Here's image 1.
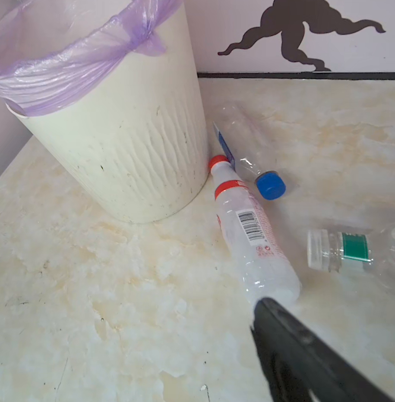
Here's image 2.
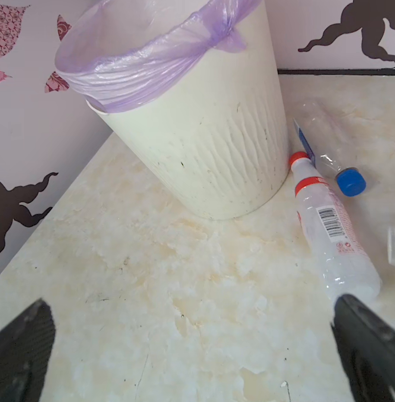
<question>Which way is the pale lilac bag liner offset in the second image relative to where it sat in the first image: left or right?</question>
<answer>right</answer>
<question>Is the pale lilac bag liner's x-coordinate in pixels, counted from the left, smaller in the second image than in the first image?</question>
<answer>no</answer>
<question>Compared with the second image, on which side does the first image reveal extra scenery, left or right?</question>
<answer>right</answer>
